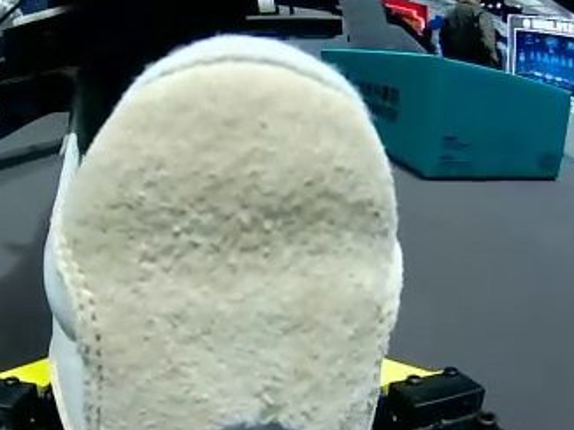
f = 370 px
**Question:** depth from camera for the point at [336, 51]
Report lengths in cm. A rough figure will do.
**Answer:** Its depth is about 62 centimeters.

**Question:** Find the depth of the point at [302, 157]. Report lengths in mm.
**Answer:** The point at [302, 157] sits about 54 millimeters away.

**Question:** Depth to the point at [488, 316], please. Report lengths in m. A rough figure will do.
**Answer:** Around 0.19 meters.

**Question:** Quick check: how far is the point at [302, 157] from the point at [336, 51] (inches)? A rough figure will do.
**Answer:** About 25 inches, straight-line.

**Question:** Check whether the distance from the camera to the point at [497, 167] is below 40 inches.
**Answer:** yep

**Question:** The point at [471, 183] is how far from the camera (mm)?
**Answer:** Maybe 419 millimeters.

